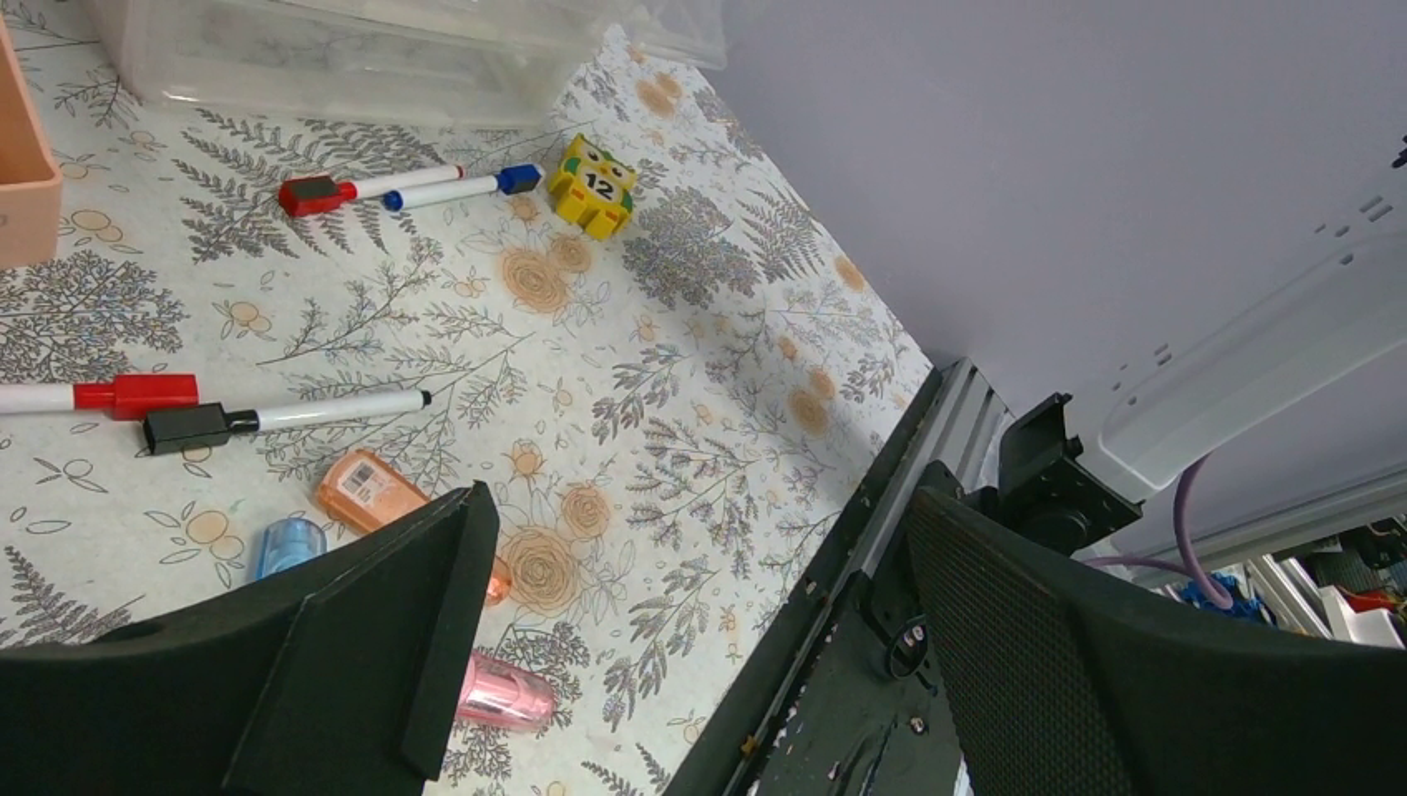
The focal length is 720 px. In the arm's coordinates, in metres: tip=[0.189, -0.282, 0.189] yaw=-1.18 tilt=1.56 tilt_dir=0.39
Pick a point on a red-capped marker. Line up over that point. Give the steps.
Red-capped marker: pixel (138, 393)
Spot straight below the gripper: (397, 702)
Offset right in the image ~ -0.118 m
Offset up in the image ~ 0.077 m
Image right, in the arm's axes = (cos(yaw), sin(yaw)) = (cos(-1.18), sin(-1.18)) = (0.381, -0.925)
Image up, in the arm's axes = (-sin(yaw), cos(yaw)) = (0.925, 0.381)
Move = offset right * image right + offset up * image up = -0.118 * (0.381, -0.925) + 0.077 * (0.925, 0.381) = (0.026, 0.138) m
Goal = tip + move = (0.189, -0.282) + (0.026, 0.138) = (0.215, -0.144) m
Distance to move = sqrt(0.026**2 + 0.138**2) = 0.140 m
Lined up to begin with (within 0.02 m)? 0.140 >= 0.02, so no
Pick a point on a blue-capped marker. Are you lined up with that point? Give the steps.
Blue-capped marker: pixel (520, 178)
Spot straight below the gripper: (397, 702)
Offset right in the image ~ -0.016 m (measured parallel to the ground, though from here the point appears right of the landing spot)
Offset up in the image ~ 0.297 m
Image right, in the arm's axes = (cos(yaw), sin(yaw)) = (cos(-1.18), sin(-1.18)) = (0.381, -0.925)
Image up, in the arm's axes = (-sin(yaw), cos(yaw)) = (0.925, 0.381)
Move = offset right * image right + offset up * image up = -0.016 * (0.381, -0.925) + 0.297 * (0.925, 0.381) = (0.269, 0.128) m
Goal = tip + move = (0.189, -0.282) + (0.269, 0.128) = (0.458, -0.154) m
Distance to move = sqrt(0.269**2 + 0.128**2) = 0.298 m
Lined up (within 0.02 m)? 0.298 >= 0.02, so no
